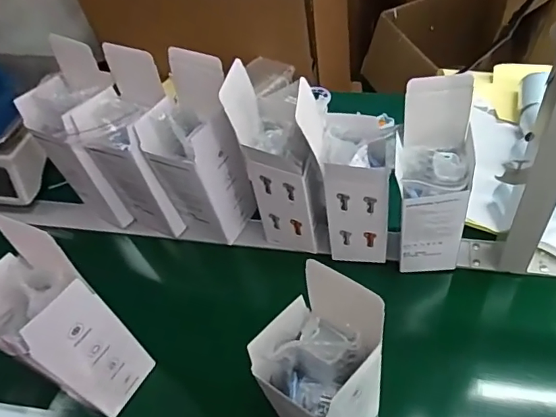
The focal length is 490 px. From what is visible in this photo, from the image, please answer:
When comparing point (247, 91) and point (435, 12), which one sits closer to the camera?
point (247, 91)

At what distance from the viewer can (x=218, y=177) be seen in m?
0.601

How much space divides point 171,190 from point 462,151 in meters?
0.360

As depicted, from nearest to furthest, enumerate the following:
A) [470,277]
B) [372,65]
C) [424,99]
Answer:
[424,99], [470,277], [372,65]

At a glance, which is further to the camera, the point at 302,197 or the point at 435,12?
the point at 435,12

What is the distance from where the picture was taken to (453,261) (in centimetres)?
58.9

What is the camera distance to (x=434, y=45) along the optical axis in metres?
1.665

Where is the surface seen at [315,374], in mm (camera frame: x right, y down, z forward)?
(34, 143, 424)

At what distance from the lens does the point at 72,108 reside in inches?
23.60

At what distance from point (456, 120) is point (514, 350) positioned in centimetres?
48.4

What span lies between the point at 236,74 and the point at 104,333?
289 millimetres

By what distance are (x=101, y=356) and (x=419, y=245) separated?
35.7 cm

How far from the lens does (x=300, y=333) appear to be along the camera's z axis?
0.420 metres

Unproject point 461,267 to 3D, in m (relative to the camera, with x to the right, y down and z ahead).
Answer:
(0.236, 0.076, 0.605)

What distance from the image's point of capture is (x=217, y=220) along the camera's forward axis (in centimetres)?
63.7

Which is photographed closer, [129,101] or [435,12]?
[129,101]

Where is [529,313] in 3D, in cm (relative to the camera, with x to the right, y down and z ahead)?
(40.2, 16.8, 73.5)

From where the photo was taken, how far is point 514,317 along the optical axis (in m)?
0.753

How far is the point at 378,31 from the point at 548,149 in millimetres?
1236

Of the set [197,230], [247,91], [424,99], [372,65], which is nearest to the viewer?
[424,99]

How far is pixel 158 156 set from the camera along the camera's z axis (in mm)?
597

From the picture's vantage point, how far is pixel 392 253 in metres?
0.621

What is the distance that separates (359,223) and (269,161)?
126 mm
